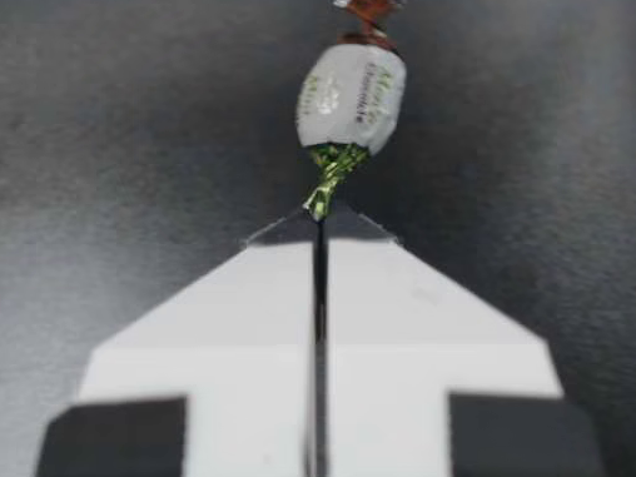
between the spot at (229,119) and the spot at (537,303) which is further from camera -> the spot at (229,119)
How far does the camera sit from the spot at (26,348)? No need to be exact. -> approximately 36 cm
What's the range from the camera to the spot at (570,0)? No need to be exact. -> approximately 41 cm
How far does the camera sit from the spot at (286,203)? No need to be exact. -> approximately 38 cm
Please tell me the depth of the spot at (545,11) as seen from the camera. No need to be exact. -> approximately 41 cm
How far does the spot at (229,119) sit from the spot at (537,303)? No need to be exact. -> approximately 17 cm
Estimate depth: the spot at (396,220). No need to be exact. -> approximately 37 cm
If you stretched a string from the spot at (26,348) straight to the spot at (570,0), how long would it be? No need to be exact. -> approximately 32 cm
